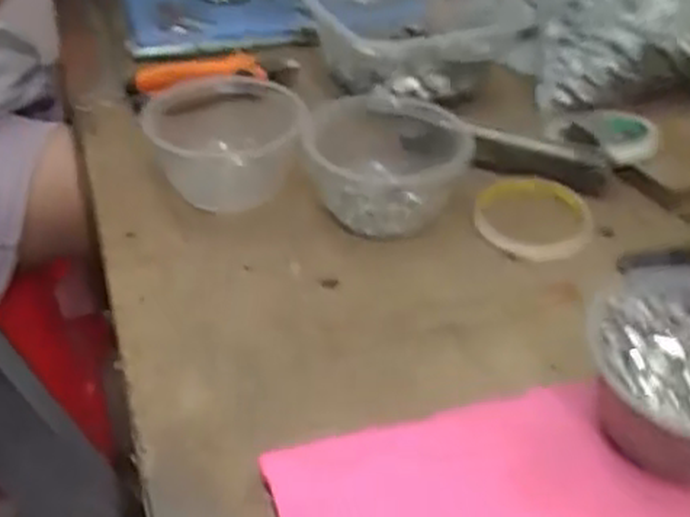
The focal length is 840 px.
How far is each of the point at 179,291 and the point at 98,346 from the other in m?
0.76

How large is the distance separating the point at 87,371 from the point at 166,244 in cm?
76.4

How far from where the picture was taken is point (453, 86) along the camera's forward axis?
751 mm

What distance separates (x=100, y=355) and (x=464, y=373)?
2.901 feet

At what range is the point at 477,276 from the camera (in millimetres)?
545

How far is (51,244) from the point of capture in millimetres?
1038

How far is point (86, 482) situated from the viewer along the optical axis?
0.95m

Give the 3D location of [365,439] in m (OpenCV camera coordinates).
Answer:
(0.010, 0.093, 0.433)

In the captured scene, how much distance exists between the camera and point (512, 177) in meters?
0.63

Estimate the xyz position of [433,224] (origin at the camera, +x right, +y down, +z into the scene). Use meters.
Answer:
(0.062, -0.024, 0.595)

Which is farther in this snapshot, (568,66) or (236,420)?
(568,66)

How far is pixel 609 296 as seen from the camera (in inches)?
17.53

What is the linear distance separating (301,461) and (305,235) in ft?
0.63

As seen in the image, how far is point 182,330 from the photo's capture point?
1.698 feet

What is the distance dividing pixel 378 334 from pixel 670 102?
1.351 feet

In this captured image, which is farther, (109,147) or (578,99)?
(578,99)

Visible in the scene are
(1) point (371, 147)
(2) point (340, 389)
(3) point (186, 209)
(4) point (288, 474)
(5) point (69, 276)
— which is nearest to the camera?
(4) point (288, 474)

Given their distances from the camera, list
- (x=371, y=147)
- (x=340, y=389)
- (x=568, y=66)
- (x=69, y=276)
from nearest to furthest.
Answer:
(x=340, y=389), (x=371, y=147), (x=568, y=66), (x=69, y=276)

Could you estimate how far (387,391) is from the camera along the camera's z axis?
0.48 metres

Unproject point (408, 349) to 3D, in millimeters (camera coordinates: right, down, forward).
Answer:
(38, 54, 498)

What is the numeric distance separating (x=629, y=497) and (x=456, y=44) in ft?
1.45

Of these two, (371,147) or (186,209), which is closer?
(186,209)

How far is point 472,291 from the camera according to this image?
534 millimetres
